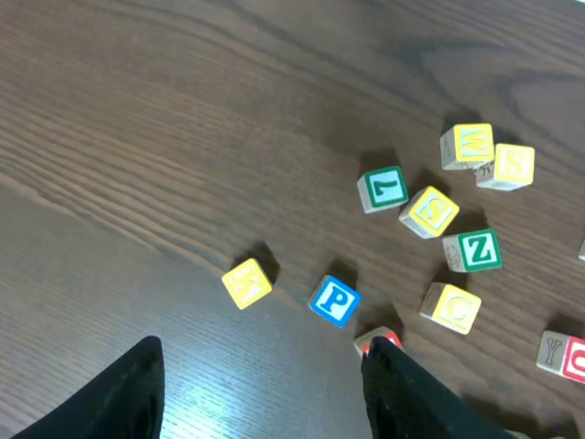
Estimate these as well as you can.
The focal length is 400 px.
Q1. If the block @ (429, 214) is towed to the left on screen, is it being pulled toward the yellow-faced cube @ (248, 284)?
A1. yes

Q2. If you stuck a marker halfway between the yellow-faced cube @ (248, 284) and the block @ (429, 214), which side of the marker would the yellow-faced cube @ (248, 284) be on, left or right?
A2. left

